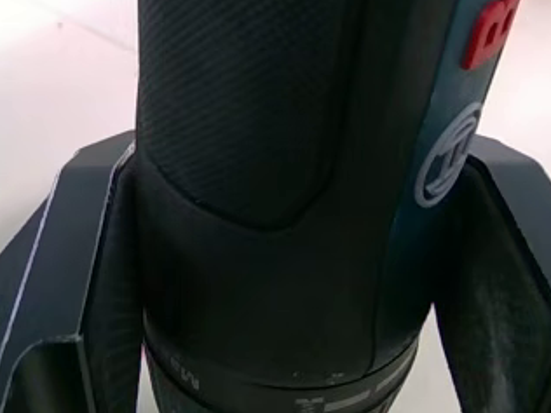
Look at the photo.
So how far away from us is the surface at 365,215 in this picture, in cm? Somewhere near 6.6 cm.
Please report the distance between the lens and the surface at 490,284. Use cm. It's roughly 7.3 cm from the lens.
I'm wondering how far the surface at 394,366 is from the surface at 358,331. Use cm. Somewhere around 1.3 cm.
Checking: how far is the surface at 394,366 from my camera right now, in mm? Estimated at 87 mm.
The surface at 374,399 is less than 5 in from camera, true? yep
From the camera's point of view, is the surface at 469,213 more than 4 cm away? yep
